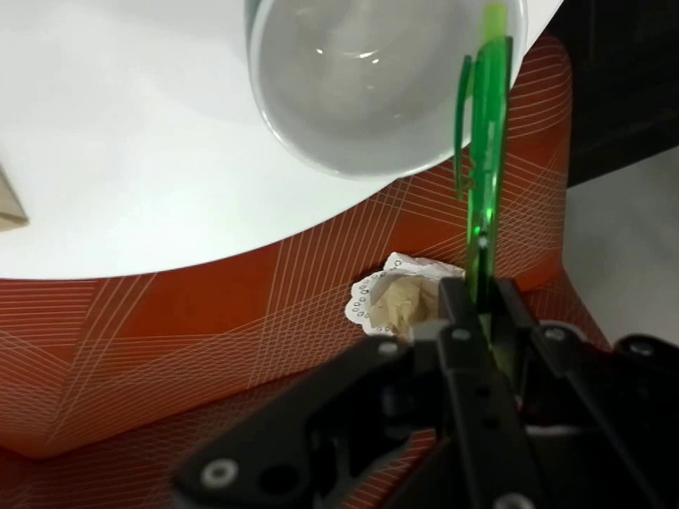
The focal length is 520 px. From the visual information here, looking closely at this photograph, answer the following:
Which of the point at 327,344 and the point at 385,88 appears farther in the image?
the point at 327,344

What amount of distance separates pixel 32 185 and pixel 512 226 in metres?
0.801

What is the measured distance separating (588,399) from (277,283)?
2.756 ft

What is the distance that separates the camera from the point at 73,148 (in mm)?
327

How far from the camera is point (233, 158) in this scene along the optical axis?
35.0 centimetres

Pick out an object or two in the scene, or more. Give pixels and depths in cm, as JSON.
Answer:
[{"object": "pen", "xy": [488, 142], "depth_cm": 15.2}]

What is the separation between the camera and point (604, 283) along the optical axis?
1.251m

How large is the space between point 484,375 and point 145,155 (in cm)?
29.3

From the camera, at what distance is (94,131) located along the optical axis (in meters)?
0.320

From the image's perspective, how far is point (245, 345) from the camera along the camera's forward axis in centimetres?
103.0

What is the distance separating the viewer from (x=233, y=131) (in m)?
0.334

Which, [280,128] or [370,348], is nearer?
[370,348]

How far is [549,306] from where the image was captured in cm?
108.2

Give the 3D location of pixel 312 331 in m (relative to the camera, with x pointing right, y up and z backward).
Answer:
(-0.051, -0.153, -1.032)

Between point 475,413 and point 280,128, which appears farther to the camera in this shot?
point 280,128

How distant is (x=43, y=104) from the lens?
0.996ft

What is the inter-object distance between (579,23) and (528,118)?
0.569 m

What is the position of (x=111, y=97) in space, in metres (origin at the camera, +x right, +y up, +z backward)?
(-0.128, 0.089, -0.306)
